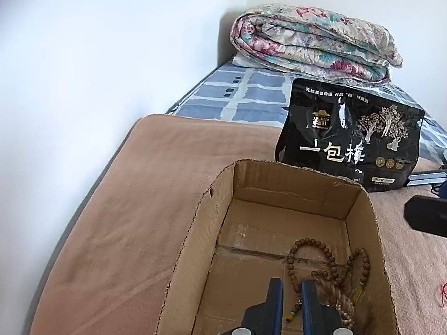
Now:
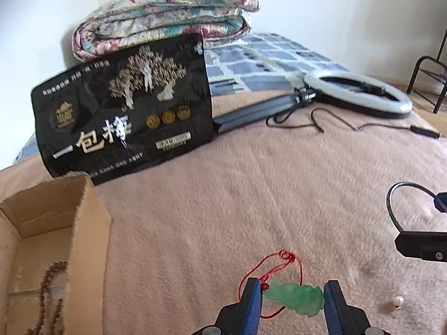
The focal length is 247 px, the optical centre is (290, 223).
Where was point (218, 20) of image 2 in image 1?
[366, 63]
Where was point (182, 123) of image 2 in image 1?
[395, 171]
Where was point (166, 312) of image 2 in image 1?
[399, 298]
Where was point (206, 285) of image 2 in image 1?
[419, 288]
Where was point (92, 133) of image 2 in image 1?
[338, 148]
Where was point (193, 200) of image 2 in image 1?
[403, 231]
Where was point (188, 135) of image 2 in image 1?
[392, 181]
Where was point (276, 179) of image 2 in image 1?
hidden
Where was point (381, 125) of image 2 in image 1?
out of view
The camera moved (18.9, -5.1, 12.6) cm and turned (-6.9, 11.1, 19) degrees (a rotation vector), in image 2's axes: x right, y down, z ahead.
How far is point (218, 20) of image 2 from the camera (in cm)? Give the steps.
In image 1: (366, 63)
Lens distortion: too large to triangulate
Depth: about 68.6 cm
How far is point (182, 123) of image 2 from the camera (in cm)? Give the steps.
In image 1: (395, 171)
Lens distortion: too large to triangulate
Depth: about 26.6 cm
